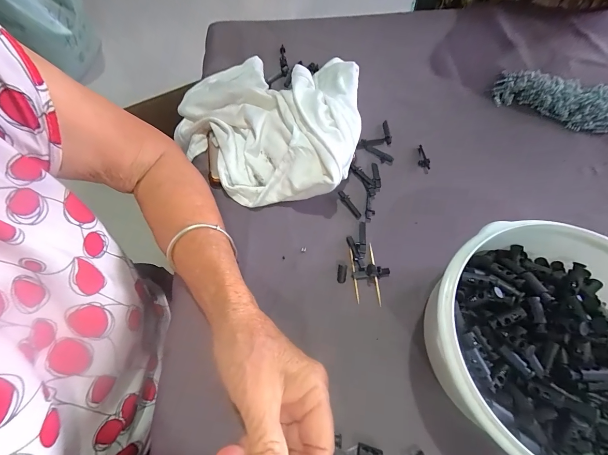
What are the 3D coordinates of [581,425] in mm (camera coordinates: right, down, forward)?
(170, 121, 177)

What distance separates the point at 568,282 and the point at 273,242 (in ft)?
0.795

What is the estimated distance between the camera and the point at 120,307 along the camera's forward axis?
9.72 inches

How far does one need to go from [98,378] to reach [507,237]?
0.351 metres

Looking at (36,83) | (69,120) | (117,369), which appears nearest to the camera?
(36,83)

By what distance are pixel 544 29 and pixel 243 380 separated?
579mm

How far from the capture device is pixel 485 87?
0.377m

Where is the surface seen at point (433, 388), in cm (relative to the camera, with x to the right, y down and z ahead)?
(10.5, 13.1, 23.5)

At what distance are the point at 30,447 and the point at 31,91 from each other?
0.225m

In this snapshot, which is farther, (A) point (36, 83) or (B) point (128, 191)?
(B) point (128, 191)

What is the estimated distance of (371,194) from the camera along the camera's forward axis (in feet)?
1.018

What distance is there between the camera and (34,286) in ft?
0.652

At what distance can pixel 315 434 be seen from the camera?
0.601 feet

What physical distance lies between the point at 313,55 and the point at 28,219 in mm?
440

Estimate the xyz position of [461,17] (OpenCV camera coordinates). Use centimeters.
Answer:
(23.8, -31.7, 43.6)

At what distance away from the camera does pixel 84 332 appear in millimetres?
226

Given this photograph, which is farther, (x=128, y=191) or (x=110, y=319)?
(x=128, y=191)

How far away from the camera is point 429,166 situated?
322 millimetres

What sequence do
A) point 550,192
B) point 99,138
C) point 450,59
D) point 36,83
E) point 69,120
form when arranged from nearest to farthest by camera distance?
point 36,83 < point 69,120 < point 99,138 < point 550,192 < point 450,59

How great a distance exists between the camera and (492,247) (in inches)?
9.61

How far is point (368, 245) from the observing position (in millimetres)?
292

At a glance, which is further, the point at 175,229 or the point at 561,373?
the point at 175,229

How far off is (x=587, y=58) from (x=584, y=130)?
0.434 ft
